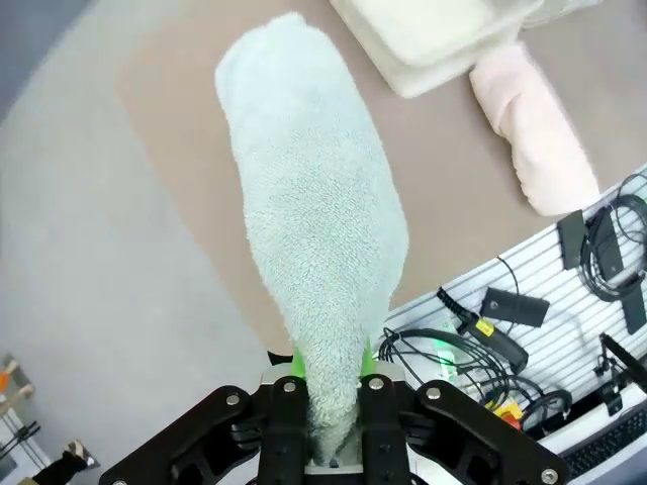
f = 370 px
Operator: Give the 3D distance separating the spot at [153, 421] and the sage-green towel near [313, 222]. Use a full sentence.
Robot: The distance separating the spot at [153, 421] and the sage-green towel near [313, 222] is roughly 236cm.
Operator: Is the sage-green towel near [313, 222] further away from the camera than the spot at [596, 211]?
Robot: no
Operator: Is the spot at [73, 329] nearer to the camera than the spot at [461, 333], or the other way round? Use a full sentence.
Robot: Between the spot at [461, 333] and the spot at [73, 329], the one more in the foreground is the spot at [461, 333].
Operator: Between the spot at [153, 421] and the spot at [378, 221], which is further from where the shot was taken? Use a full sentence.
Robot: Looking at the spot at [378, 221] and the spot at [153, 421], the one further back is the spot at [153, 421].
Operator: How far is the spot at [13, 239] from where the picture was taken? Use a full sentence.
Robot: The camera sees the spot at [13, 239] at a depth of 177cm.
Operator: How far back from the lens is the spot at [127, 418]? Tell me briefly.
Robot: Measured from the camera, the spot at [127, 418] is 197cm away.
Operator: I want to know how far the spot at [461, 333] is from the spot at [127, 418]. Use a full sentence.
Robot: The spot at [127, 418] lies at a distance from the spot at [461, 333] of about 223cm.
